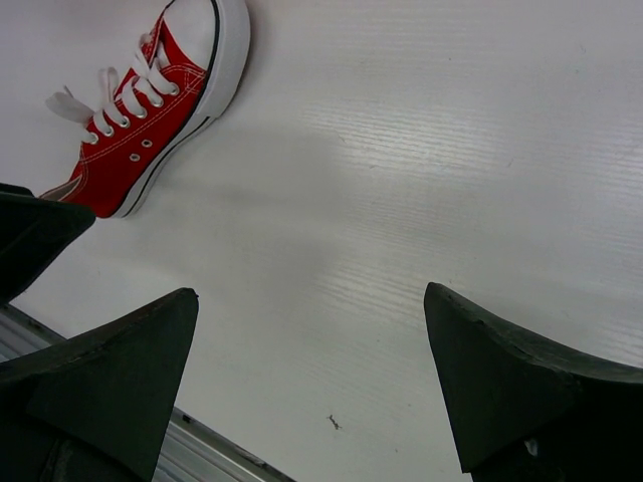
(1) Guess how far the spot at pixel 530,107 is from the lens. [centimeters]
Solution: 22.1
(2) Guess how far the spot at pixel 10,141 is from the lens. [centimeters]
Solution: 50.4
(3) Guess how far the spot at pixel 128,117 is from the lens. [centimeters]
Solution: 30.2
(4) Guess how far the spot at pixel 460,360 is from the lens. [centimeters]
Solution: 11.2
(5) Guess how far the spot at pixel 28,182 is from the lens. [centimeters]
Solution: 49.3
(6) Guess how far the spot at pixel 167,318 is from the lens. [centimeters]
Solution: 12.2
